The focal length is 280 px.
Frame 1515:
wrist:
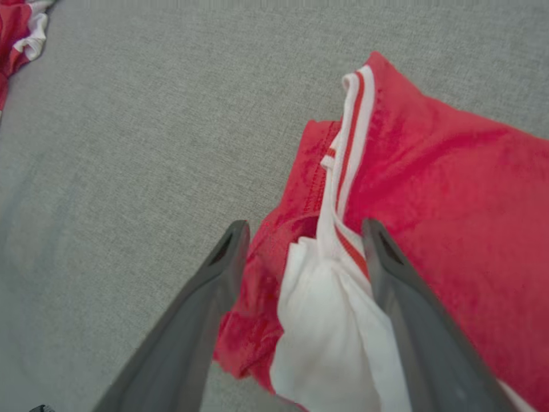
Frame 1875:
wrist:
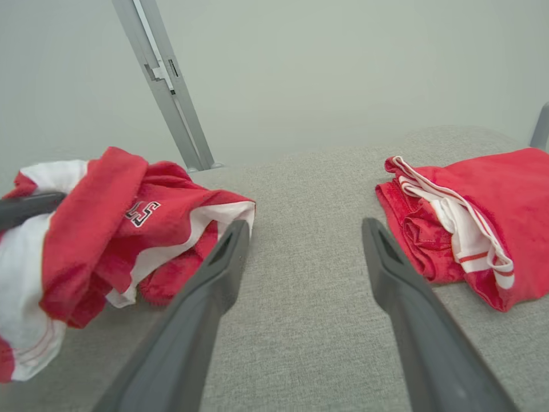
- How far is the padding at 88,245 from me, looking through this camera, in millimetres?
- Looks like 172 mm.
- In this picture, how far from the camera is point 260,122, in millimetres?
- 723 mm.
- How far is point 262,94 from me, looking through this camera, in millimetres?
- Somewhere near 685 mm.
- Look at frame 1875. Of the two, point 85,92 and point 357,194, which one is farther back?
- Point 85,92 is the farther one.
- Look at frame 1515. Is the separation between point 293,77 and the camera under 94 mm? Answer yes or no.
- No
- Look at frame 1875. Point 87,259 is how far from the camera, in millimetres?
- It's about 169 mm away.
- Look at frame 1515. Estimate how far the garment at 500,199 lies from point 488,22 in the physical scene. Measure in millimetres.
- Just about 114 mm.
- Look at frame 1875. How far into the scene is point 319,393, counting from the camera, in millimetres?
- The camera is 177 mm from point 319,393.
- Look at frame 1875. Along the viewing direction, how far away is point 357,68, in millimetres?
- 656 mm, roughly.
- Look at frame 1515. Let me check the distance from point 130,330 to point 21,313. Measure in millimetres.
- Best guess: 111 mm.
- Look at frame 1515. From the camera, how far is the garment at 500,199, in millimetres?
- I'd estimate 107 mm.
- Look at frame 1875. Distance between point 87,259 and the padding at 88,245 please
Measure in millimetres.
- They're about 8 mm apart.
